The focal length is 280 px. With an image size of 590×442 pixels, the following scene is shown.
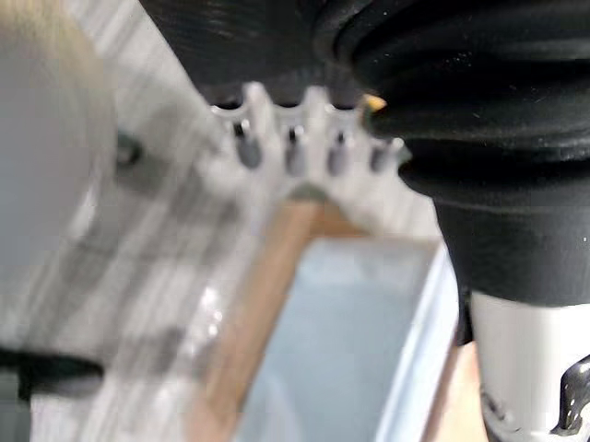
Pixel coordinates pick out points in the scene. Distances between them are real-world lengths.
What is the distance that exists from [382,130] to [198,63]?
5.5 centimetres

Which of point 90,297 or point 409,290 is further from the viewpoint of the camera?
point 90,297

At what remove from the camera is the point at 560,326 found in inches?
2.60

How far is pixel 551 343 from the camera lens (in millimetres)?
69

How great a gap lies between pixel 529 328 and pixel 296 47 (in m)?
0.093

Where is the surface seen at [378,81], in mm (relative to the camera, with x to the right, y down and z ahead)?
(17, -33, 63)

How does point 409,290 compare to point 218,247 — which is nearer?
point 409,290

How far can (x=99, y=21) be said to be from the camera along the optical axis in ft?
1.548

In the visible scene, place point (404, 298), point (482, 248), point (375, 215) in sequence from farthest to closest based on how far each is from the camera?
point (375, 215), point (404, 298), point (482, 248)

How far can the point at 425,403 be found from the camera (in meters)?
0.222

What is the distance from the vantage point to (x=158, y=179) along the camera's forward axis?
1.747ft

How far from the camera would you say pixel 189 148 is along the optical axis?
550 mm

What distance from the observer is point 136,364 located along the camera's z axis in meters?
0.539

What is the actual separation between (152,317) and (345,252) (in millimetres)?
404

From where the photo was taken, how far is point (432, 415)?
222 mm

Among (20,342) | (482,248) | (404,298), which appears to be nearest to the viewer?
(482,248)

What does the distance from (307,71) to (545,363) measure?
0.102 m

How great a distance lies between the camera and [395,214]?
2.784ft

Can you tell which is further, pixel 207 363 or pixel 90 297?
pixel 207 363

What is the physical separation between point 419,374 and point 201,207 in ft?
1.586

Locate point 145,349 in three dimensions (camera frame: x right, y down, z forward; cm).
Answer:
(-30.8, 23.6, 54.4)

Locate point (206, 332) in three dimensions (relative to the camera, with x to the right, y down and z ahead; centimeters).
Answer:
(-20.7, 22.4, 59.9)

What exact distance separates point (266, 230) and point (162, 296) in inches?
9.78
